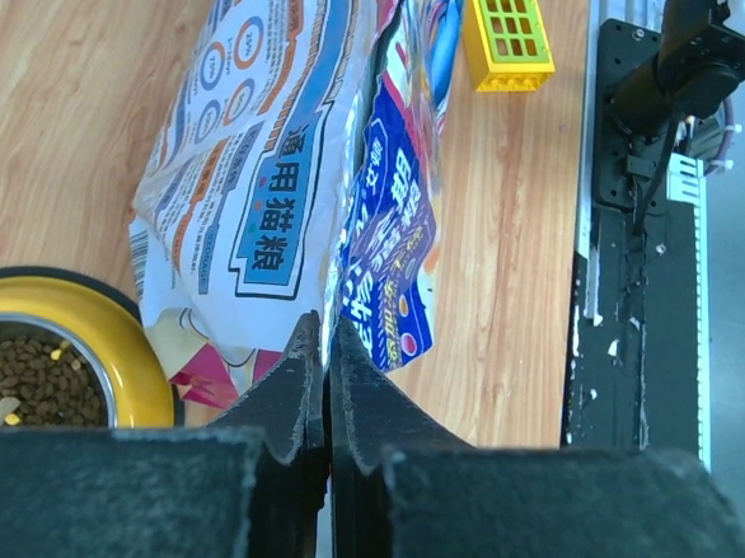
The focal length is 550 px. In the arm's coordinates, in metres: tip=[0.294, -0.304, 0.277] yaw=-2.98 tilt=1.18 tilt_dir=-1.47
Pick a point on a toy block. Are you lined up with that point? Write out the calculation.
Toy block: at (504, 36)
Spot straight below the gripper: (276, 388)
Offset right in the image ≈ 0.185 m
Offset up in the image ≈ 0.301 m
Image right, in the arm's axes = (cos(yaw), sin(yaw)) = (cos(-2.98), sin(-2.98)) = (-0.987, -0.161)
Image up, in the arm's axes = (-sin(yaw), cos(yaw)) = (0.161, -0.987)
Move = offset right × image right + offset up × image up = 0.185 × (-0.987, -0.161) + 0.301 × (0.161, -0.987) = (-0.134, -0.327) m
New position = tip + move = (0.294, -0.304) + (-0.134, -0.327) = (0.160, -0.631) m
Distance to move = √((-0.134)² + (-0.327)²) = 0.353 m
Lined up (within 0.02 m)? 0.353 ≥ 0.02, so no
